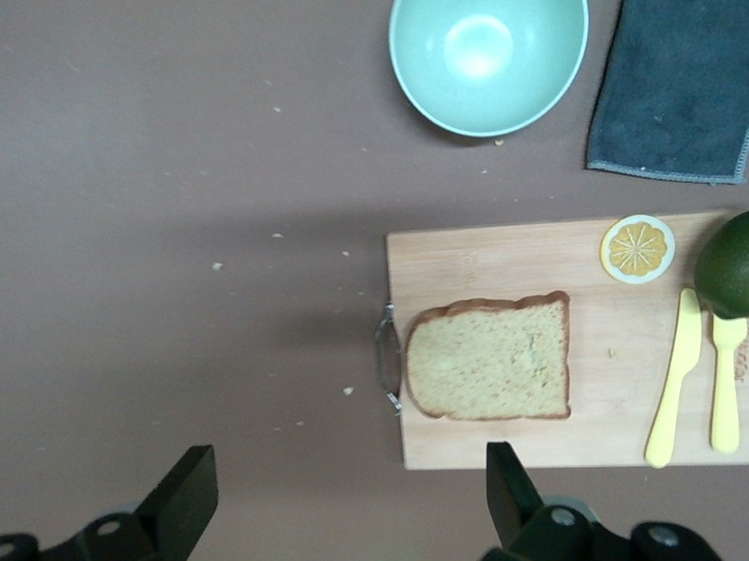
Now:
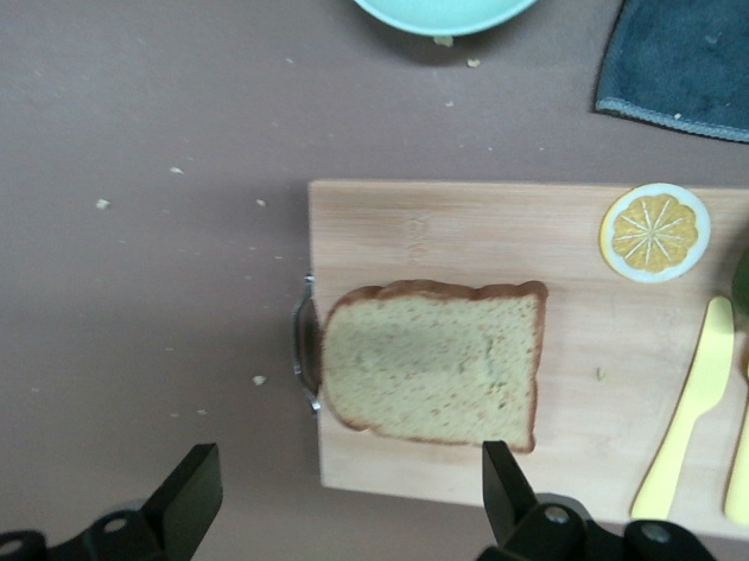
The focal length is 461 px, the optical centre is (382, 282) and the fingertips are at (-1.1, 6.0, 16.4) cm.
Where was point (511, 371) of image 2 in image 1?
[548, 358]
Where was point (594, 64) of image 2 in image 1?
[582, 137]
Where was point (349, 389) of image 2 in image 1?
[429, 386]
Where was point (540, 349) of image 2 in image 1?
[568, 339]
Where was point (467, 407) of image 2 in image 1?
[518, 389]
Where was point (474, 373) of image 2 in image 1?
[522, 362]
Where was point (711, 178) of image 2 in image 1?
[670, 207]
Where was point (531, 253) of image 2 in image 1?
[553, 271]
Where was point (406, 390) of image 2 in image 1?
[472, 382]
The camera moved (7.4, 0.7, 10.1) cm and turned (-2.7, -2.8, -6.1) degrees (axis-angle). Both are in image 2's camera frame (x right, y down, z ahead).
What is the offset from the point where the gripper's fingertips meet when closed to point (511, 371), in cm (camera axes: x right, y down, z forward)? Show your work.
In image 1: (548, 358)
Lens distortion: small
With the camera's turn undone = (548, 358) rotated by (2.7, 2.8, 6.1) degrees = (564, 356)
Shift in x = 564 - 511 = 53 px
Pixels from centre = 564 - 382 = 182 px
Depth = (focal length * move right - pixels from centre * move ahead) / shift = (461 * 7.4 - 182 * 10.1) / 53 = (3411.4 - 1838.2) / 53 = 1573.2 / 53 = 29.7 cm
Right of the camera = (x - centre x) * depth / focal length = (511 - 382) * 29.7 / 461 = 8.3 cm
Down from the camera = (y - centre y) * depth / focal length = (371 - 282) * 29.7 / 461 = 5.7 cm
From the fingertips = (right, down, depth) - fingertips = (8.3, 5.7, 29.7) - (-1.1, 6.0, 16.4) = (9.4, -0.3, 13.3) cm
Between the fingers? no
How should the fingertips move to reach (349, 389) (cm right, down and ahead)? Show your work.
In image 1: (429, 386)
Lens distortion: small
With the camera's turn undone = (429, 386) rotated by (2.7, 2.8, 6.1) degrees = (441, 370)
Shift in x = 441 - 349 = 92 px
Pixels from centre = 441 - 382 = 59 px
Depth = (focal length * move right - pixels from centre * move ahead) / shift = (461 * 7.4 - 59 * 10.1) / 92 = (3411.4 - 595.9) / 92 = 2815.5 / 92 = 30.6 cm
Right of the camera = (x - centre x) * depth / focal length = (349 - 382) * 30.6 / 461 = -2.2 cm
Down from the camera = (y - centre y) * depth / focal length = (389 - 282) * 30.6 / 461 = 7.1 cm
From the fingertips = (right, down, depth) - fingertips = (-2.2, 7.1, 30.6) - (-1.1, 6.0, 16.4) = (-1.1, 1.1, 14.2) cm
Between the fingers? no
